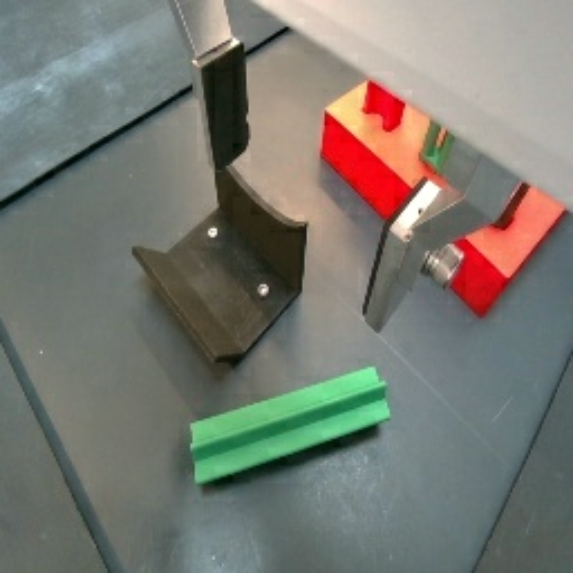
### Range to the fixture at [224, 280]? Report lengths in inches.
Depth: 13.3 in.

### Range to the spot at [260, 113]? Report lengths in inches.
Depth: 18.5 in.

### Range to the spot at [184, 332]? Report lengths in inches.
Depth: 12.7 in.

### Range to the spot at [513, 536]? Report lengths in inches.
Depth: 9.4 in.

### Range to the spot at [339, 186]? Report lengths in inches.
Depth: 16.1 in.

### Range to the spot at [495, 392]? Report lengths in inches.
Depth: 11.8 in.

